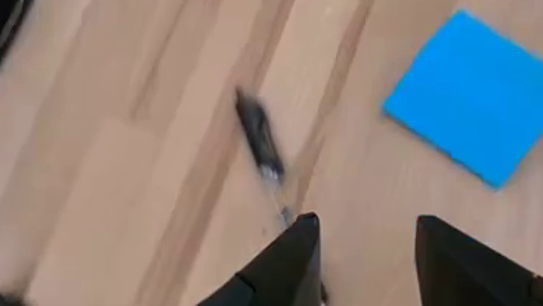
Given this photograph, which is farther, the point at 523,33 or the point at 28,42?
the point at 28,42

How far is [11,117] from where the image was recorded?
335 mm

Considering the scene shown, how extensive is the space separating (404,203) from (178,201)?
0.429 ft

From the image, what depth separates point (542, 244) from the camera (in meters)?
0.23

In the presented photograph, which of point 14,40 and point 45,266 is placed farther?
point 14,40

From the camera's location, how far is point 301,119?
0.28 metres

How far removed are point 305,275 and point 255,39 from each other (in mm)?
243

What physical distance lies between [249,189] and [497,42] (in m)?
0.16

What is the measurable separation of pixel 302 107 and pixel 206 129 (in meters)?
0.06

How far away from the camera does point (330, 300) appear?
0.25 m

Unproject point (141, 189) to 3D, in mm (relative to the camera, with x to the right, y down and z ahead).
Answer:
(-77, 22, 297)

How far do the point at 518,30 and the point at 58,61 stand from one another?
0.959ft

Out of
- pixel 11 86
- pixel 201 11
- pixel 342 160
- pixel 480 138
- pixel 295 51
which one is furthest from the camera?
pixel 11 86

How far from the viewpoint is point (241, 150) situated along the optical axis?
285 mm

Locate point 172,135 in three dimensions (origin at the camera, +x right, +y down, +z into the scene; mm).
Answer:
(-59, -11, 300)

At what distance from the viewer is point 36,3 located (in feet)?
1.16

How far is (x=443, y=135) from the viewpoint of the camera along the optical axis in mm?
249

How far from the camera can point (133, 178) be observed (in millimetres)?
300

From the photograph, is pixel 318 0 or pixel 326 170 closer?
pixel 326 170

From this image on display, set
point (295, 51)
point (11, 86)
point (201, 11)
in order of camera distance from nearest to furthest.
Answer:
1. point (295, 51)
2. point (201, 11)
3. point (11, 86)

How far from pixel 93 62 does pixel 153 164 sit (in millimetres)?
86

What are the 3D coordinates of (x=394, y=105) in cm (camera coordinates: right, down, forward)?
(6.8, -2.6, 25.8)

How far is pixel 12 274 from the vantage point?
30.6cm
